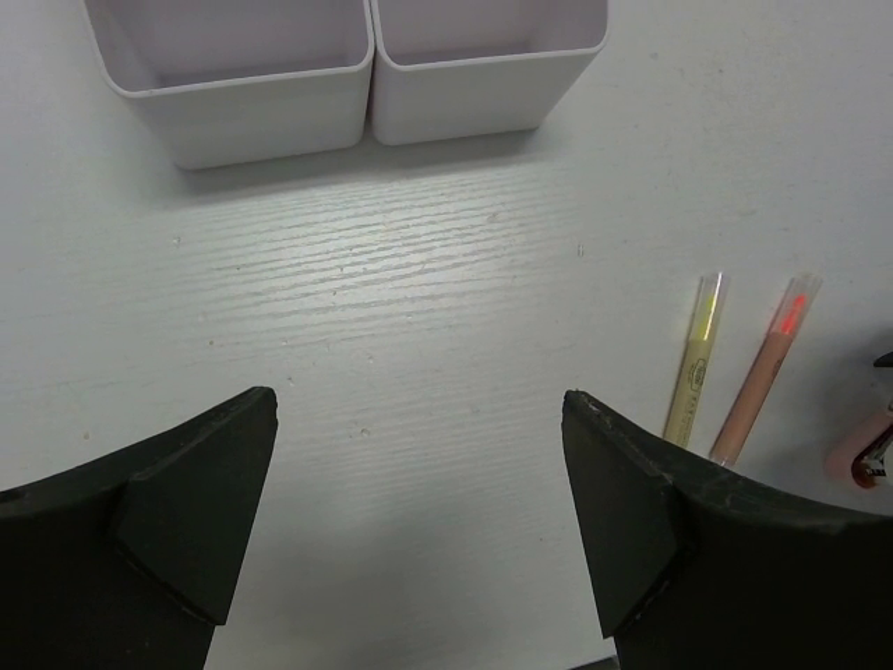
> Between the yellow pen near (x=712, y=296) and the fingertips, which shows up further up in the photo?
the yellow pen near (x=712, y=296)
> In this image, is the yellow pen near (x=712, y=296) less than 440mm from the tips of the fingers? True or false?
true
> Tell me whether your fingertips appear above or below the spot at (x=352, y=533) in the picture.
above
